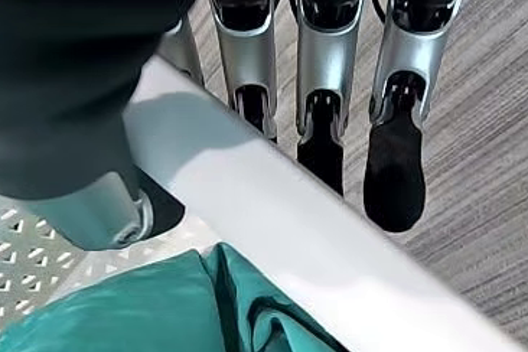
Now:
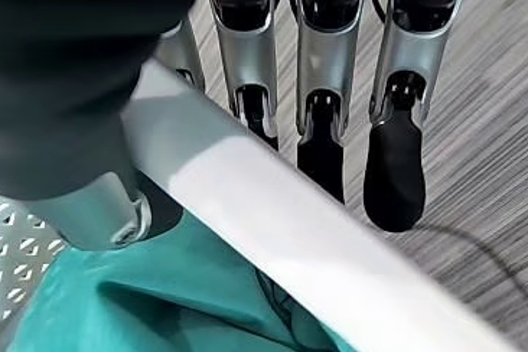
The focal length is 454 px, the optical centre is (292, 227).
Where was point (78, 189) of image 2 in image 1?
on the gripper
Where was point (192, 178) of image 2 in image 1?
moved
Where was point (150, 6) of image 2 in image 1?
on the gripper
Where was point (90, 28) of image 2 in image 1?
on the gripper
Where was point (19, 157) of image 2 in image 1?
on the gripper
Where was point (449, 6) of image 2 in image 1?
on the gripper
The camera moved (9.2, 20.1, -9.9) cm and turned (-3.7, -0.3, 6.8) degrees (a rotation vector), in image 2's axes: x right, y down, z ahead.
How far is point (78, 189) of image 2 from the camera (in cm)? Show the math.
In image 1: it moves with the camera, so can't triangulate
Depth by eye: about 7.3 cm
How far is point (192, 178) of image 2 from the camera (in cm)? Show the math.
In image 1: it moved, so can't triangulate
Depth by eye: about 9.0 cm
